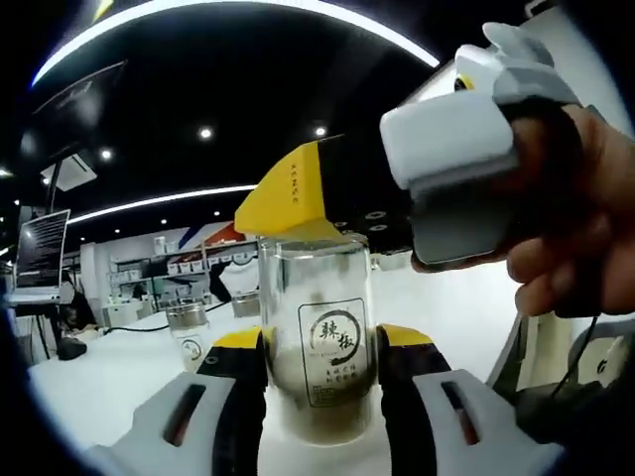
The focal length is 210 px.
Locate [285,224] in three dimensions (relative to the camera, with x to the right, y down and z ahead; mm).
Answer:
(-12, -4, 62)

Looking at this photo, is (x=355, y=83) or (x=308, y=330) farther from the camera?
(x=355, y=83)

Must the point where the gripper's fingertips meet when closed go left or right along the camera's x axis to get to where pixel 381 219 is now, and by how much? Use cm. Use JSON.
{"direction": "right", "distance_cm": 1.9}

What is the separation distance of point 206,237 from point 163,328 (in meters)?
5.02

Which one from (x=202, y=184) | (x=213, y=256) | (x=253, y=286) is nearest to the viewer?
(x=253, y=286)

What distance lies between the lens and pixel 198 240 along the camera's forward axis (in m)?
4.62

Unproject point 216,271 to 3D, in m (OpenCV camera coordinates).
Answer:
(-0.707, 0.230, 1.231)

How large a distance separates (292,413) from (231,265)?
1.34 m

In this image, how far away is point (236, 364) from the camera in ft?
0.23

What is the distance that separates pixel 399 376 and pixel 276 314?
5.4 cm

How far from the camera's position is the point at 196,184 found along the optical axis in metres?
3.53

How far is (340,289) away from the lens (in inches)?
3.02

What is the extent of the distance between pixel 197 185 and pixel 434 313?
446.5cm

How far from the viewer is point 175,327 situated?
146mm

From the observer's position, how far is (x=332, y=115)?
2794mm

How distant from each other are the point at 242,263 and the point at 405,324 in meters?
1.23

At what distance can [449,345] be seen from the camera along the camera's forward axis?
142mm

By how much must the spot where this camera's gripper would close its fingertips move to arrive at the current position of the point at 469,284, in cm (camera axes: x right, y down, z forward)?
(26.0, 3.4, 17.2)

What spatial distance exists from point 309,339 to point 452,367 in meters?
0.12

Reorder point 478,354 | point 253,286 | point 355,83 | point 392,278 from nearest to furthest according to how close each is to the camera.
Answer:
point 478,354 < point 392,278 < point 253,286 < point 355,83

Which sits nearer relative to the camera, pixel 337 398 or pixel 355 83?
pixel 337 398

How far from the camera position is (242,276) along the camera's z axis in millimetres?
1230

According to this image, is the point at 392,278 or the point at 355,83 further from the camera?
the point at 355,83

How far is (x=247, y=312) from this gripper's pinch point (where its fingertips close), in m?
0.10

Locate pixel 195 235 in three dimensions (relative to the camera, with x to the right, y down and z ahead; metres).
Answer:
(-3.298, -0.021, 4.645)

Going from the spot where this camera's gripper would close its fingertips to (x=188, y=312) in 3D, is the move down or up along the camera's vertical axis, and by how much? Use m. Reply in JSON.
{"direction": "down", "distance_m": 0.021}

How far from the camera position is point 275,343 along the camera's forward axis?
0.258 ft
